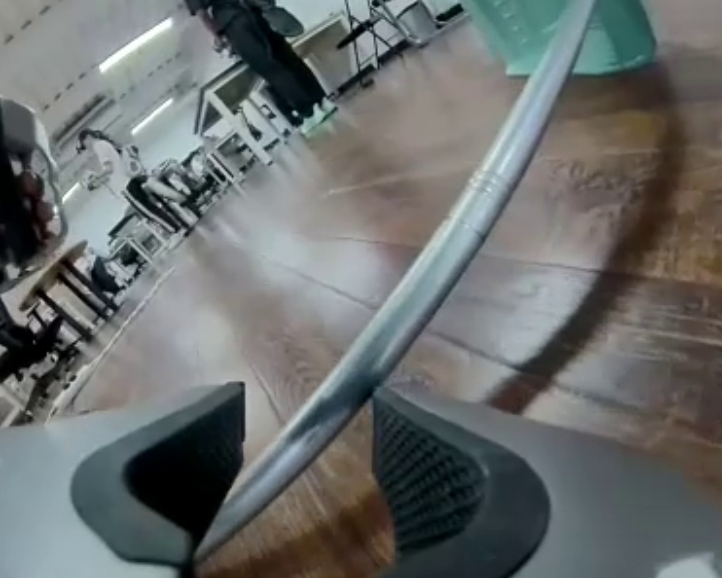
Question: What's nearer the camera in this picture, the handle at [466, 224] or the spot at [495, 442]?
Answer: The spot at [495, 442].

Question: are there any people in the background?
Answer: yes, there are people in the background.

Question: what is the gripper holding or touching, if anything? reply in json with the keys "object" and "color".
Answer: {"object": "metal rod", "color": "silver"}

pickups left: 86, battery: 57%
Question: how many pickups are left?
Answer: there are 86 pickups left.

Question: how far apart the spot at [419, 325] and the handle at [466, 224]
A rough figure will do.
Answer: 4 cm.

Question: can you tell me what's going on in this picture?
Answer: it's a tilted view from a gripper with two dark textured jaws around a silver metal rod, over a wood-look surface in a room with people and tables in the background.

Question: Which has the lower depth value, the spot at [201, 425] or the spot at [419, 325]?
Answer: The spot at [201, 425].

